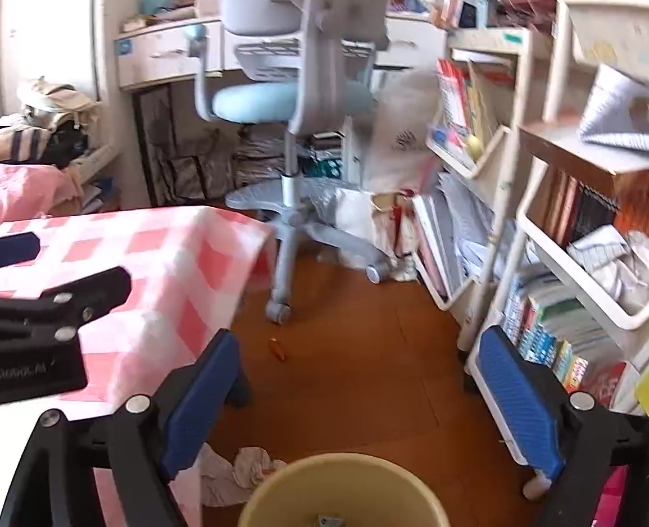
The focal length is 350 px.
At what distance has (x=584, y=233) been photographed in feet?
1.323

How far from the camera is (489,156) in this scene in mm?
528

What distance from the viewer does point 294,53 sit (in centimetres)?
64.0

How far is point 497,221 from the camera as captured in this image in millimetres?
561

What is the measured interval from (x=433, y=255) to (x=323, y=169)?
773mm

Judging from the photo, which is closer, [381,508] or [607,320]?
[607,320]

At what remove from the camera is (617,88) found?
24.9 cm

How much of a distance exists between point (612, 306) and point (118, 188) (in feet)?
4.773

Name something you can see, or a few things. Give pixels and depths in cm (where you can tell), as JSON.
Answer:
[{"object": "pale yellow bin", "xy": [269, 511], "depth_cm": 32.4}, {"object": "grey chair", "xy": [298, 50]}, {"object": "wooden floor", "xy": [359, 370], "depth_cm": 75.9}]

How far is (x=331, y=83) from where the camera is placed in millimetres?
589

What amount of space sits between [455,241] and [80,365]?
78.8 centimetres

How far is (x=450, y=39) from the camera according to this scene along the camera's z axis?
0.614 meters

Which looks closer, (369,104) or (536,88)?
(536,88)

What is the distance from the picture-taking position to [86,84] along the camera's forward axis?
910 millimetres

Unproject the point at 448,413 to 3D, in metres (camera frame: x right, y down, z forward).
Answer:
(0.252, 0.319, 0.644)

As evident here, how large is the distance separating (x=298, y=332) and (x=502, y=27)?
845 mm

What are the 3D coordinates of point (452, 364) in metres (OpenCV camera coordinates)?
(0.295, 0.242, 0.750)

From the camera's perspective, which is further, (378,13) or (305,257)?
(305,257)
